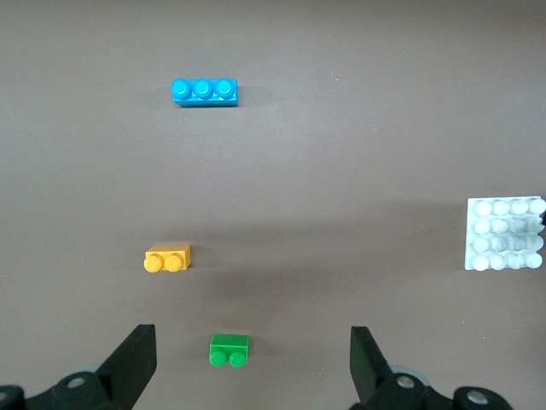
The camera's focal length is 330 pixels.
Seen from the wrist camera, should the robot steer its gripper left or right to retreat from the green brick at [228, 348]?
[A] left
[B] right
B

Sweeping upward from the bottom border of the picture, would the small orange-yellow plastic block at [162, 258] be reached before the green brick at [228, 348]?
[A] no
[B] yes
A

